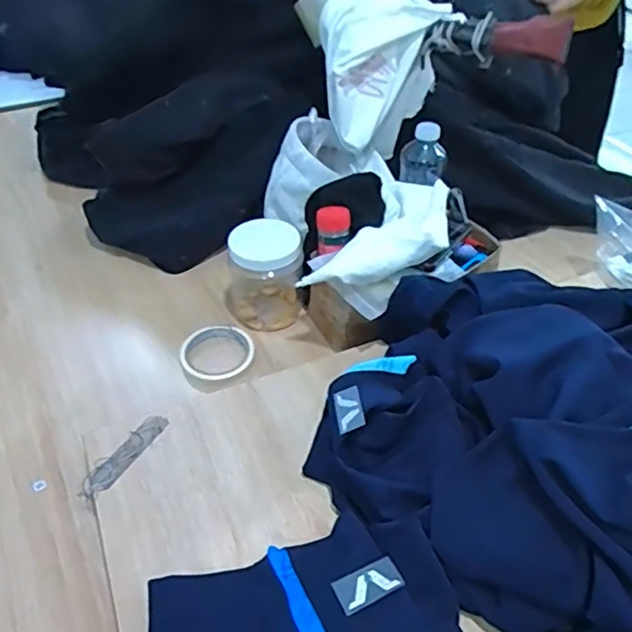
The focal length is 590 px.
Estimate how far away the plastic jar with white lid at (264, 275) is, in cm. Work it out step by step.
Opposite edges: (263, 218), (263, 332)
Real span ~ 15.2 cm
Span in the image = 332 - 218 = 114 px
Distance = focal length * real span / span in the image = 590 * 15.2 / 114 = 78.7 cm
